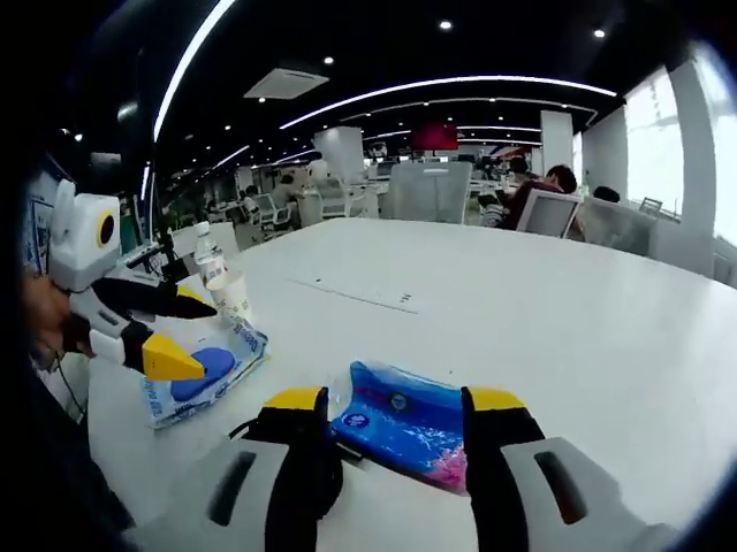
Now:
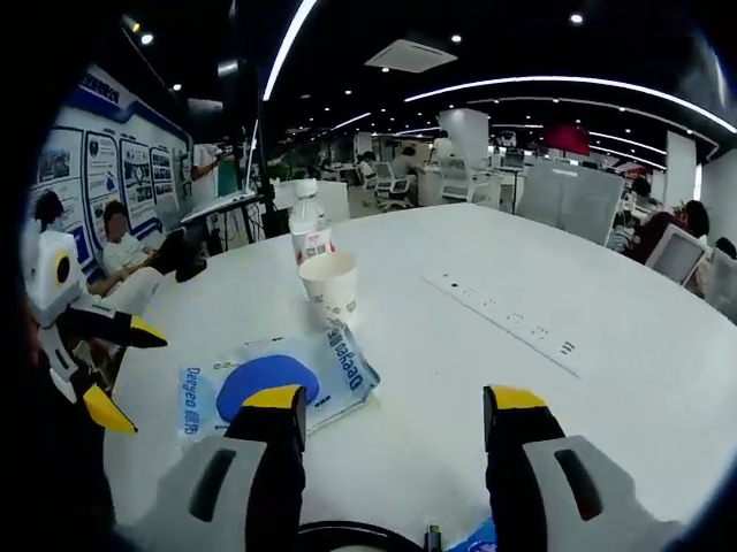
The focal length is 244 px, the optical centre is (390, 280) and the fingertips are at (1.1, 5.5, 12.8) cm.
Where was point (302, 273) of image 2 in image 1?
[208, 287]
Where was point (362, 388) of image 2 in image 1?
[258, 348]
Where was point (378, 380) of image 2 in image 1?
[267, 339]
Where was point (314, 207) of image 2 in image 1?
[210, 242]
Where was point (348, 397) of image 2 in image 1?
[251, 356]
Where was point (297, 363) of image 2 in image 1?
[219, 349]
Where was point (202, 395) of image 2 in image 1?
[159, 391]
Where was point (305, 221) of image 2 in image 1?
[205, 252]
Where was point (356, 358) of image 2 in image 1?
[252, 332]
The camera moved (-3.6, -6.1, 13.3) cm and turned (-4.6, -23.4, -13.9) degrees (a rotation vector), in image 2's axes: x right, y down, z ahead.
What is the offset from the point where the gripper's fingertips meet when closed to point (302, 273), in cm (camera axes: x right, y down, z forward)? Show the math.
In image 1: (208, 287)
Lens distortion: too large to triangulate
Estimated depth: about 27.7 cm
Right of the camera: about -10.5 cm
Down from the camera: about -0.9 cm
Offset = (right, down, depth) - fingertips = (-10.5, -0.9, 27.7) - (1.1, 5.5, 12.8) = (-11.6, -6.4, 14.9) cm
Between the fingers? no
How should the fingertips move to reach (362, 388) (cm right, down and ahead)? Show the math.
In image 1: (258, 348)
Lens distortion: large, but it mostly cancels out here
Corrected for the turn = (258, 348) rotated by (4.6, 23.4, 13.9) degrees = (361, 302)
Parallax in y = 302 - 388 = -86 px
Pixels from centre = 302 - 280 = 22 px
Depth = (focal length * move down - pixels from centre * move ahead) / parallax = (244 * (-6.1) - 22 * 13.3) / (-86) = (-1488.4 - 292.6) / (-86) = -1781 / (-86) = 20.7 cm
Right of the camera: about -2.6 cm
Down from the camera: about 9.9 cm
Offset = (right, down, depth) - fingertips = (-2.6, 9.9, 20.7) - (1.1, 5.5, 12.8) = (-3.7, 4.4, 7.9) cm
Between the fingers? no
